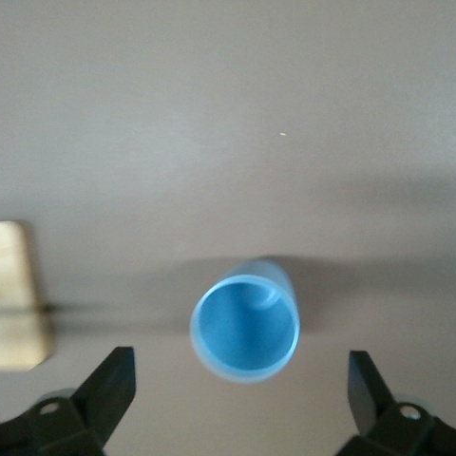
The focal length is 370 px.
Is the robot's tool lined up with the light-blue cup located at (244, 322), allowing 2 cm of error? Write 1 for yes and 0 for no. 0
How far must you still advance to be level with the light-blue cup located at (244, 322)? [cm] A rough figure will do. Estimated 18 cm.
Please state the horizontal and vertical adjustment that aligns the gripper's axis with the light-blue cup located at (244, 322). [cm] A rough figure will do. It's 1 cm to the left and 4 cm down.
